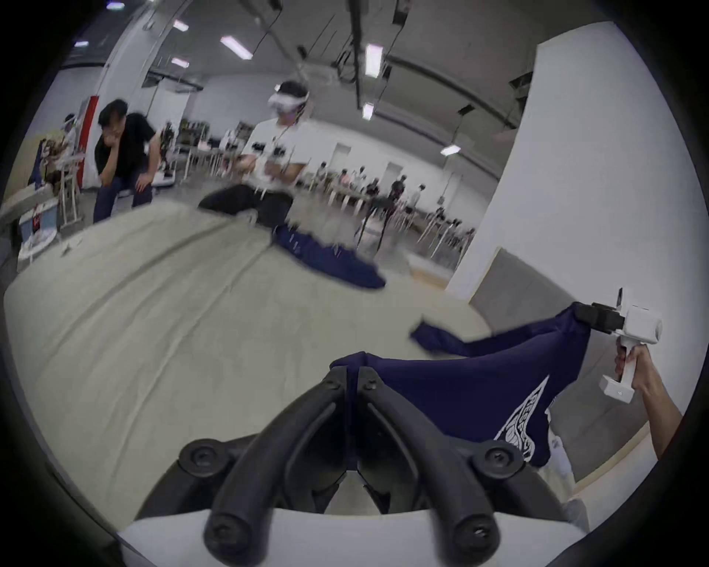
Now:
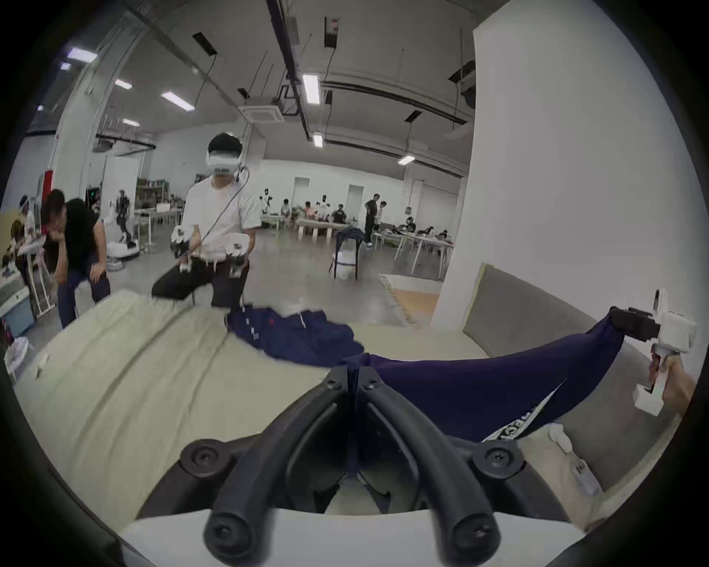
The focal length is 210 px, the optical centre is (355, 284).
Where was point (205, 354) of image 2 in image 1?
[250, 252]
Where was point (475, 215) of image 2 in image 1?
[502, 207]
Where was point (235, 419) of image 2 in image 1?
[273, 296]
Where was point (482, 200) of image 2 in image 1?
[510, 196]
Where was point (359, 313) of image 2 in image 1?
hidden
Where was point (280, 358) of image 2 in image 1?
[315, 267]
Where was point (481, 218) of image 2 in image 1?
[506, 211]
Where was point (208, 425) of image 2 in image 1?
[248, 296]
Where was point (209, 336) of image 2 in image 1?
[255, 240]
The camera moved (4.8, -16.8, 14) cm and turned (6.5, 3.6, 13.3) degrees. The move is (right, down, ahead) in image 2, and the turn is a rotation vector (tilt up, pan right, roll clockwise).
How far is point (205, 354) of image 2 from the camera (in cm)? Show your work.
Same point in image 1: (250, 252)
Lens distortion: too large to triangulate
Depth ~ 53.0 cm
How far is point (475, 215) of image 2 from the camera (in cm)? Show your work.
Same point in image 1: (502, 207)
Lens distortion: too large to triangulate
Depth ~ 115.8 cm
